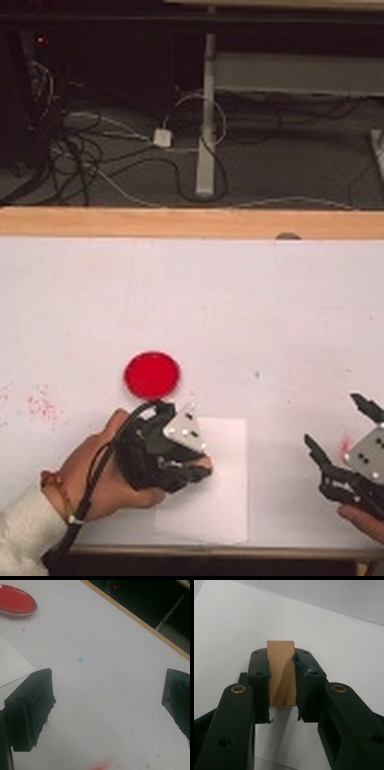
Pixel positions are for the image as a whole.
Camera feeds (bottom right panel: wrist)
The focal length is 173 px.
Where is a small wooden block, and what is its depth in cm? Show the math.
Pixel: (282, 673)
Edges: (280, 641), (283, 706)
Span in the image = √((283 − 280)² + (706 − 641)²) = 65 px
Actual span ≈ 3.7 cm
Depth = focal length × actual span / span in the image = 173 × 3.7 / 65 = 9.8 cm
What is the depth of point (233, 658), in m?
0.115
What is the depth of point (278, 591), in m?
0.128
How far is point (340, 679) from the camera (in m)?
0.115
